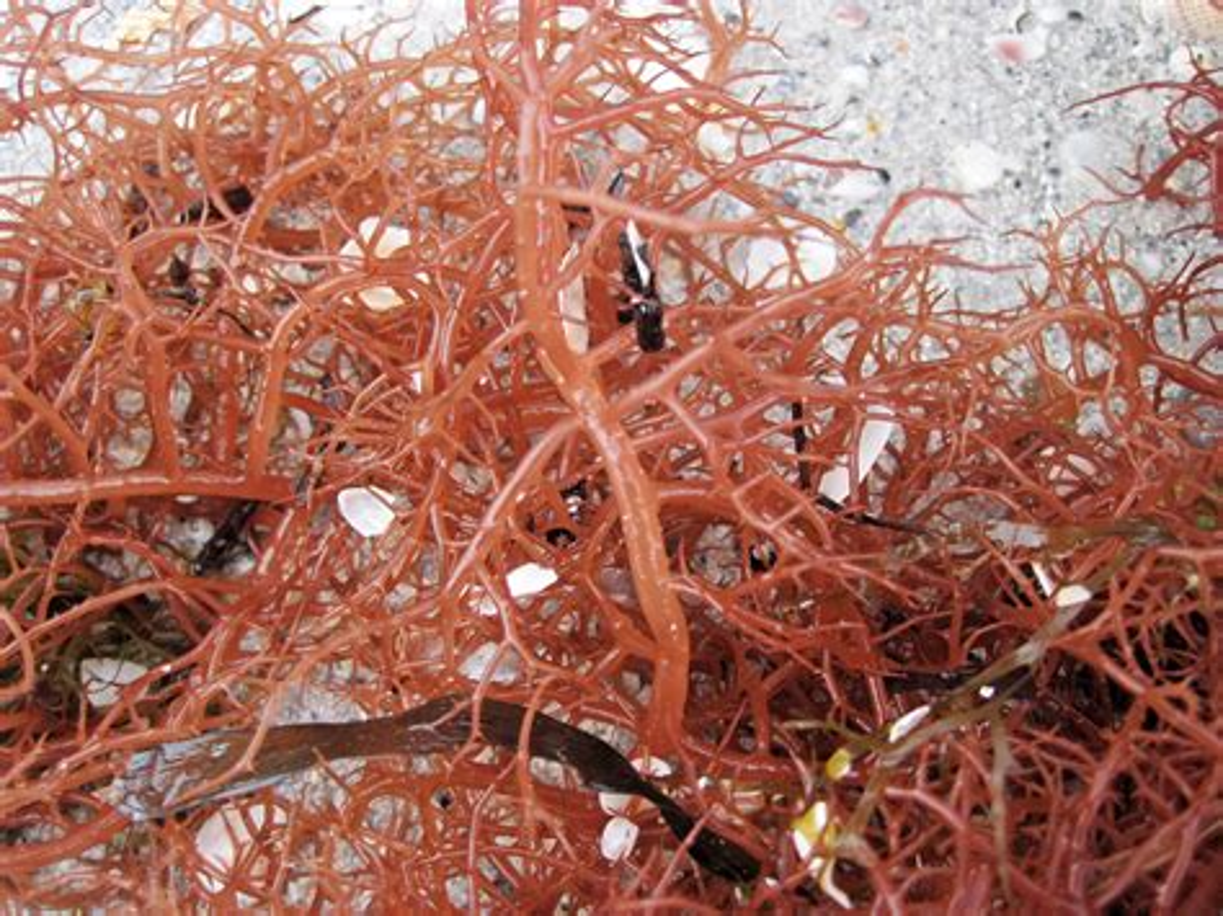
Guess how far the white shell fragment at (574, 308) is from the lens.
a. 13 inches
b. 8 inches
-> a
